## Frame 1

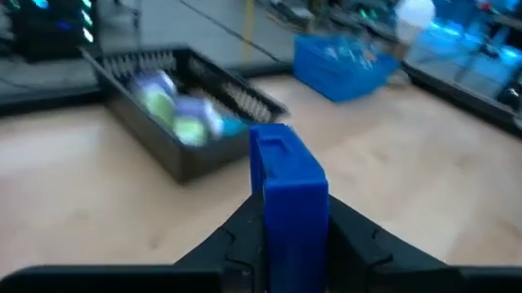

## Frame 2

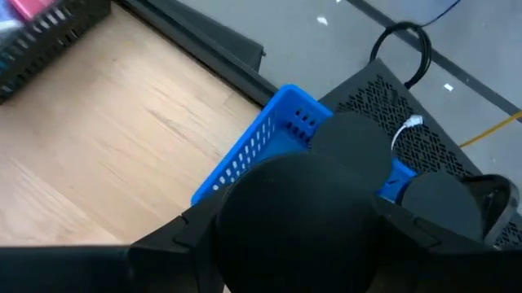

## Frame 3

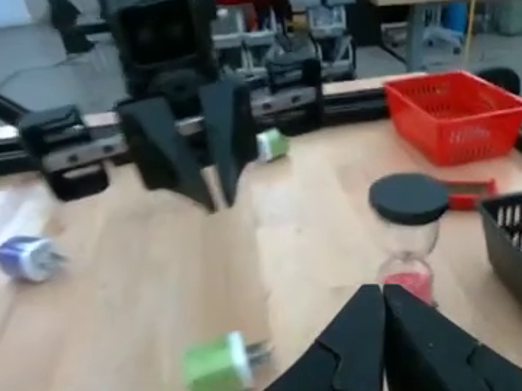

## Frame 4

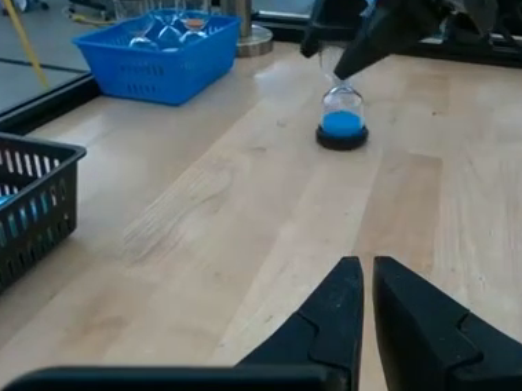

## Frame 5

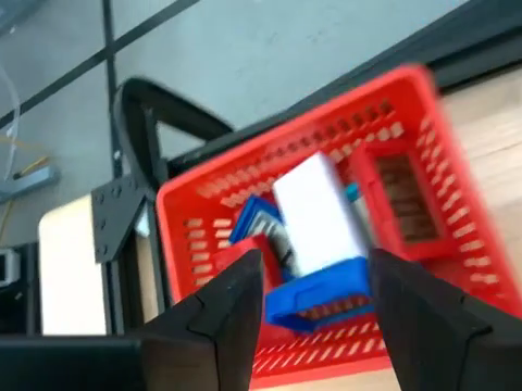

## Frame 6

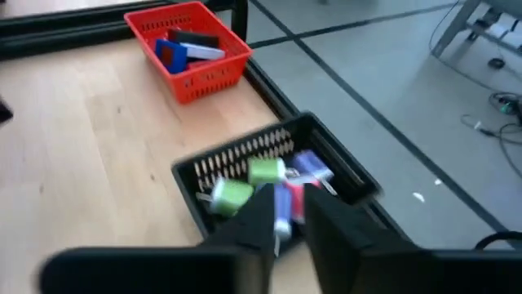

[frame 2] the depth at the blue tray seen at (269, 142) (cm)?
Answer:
It's about 23.3 centimeters away.
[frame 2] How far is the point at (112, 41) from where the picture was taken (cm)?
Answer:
Roughly 24.5 centimeters.
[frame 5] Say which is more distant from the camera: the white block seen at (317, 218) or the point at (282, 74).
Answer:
The point at (282, 74).
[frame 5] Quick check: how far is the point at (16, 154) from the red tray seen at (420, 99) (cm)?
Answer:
That's roughly 211.9 centimeters.
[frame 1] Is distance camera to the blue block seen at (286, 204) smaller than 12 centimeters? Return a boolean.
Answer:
true
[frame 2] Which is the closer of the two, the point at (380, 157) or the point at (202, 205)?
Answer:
The point at (202, 205) is closer to the camera.
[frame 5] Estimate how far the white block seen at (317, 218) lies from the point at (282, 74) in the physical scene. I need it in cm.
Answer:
Just about 90.7 centimeters.
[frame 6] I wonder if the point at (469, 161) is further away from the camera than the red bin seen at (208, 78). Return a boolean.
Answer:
true
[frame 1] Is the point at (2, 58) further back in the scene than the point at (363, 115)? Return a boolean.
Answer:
true
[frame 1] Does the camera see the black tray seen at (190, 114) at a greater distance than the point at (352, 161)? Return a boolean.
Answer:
false
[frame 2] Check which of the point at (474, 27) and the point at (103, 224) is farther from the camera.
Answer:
I'd go with the point at (474, 27).
